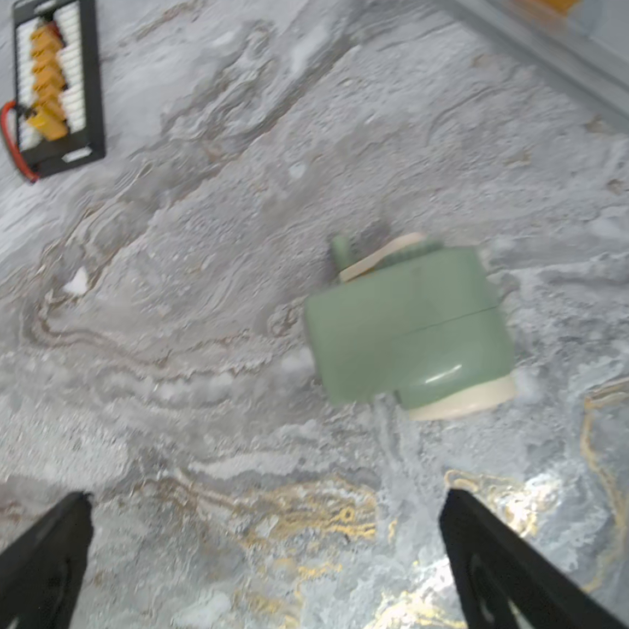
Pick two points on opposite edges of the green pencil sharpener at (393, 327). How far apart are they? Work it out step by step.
True size: about 8.5 cm
Endpoints: (306, 333), (505, 321)
Size in the image = sqrt((505 - 306)^2 + (333 - 321)^2) = 199 px
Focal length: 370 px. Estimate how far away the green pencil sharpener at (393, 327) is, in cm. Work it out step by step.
Depth = focal length * true size / size in the image = 370 * 8.5 / 199 = 15.8 cm
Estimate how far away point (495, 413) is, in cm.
19.5
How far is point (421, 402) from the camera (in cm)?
15.7
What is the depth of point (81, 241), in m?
0.28
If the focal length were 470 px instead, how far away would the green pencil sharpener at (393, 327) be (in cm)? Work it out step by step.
Depth = focal length * true size / size in the image = 470 * 8.5 / 199 = 20.1 cm
